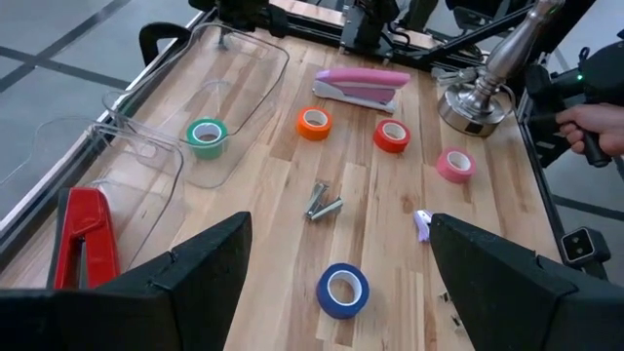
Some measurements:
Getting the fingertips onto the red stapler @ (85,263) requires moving 25.0 cm to the left, 14.1 cm down and 17.9 cm forward.
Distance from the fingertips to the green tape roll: 42.7 cm.
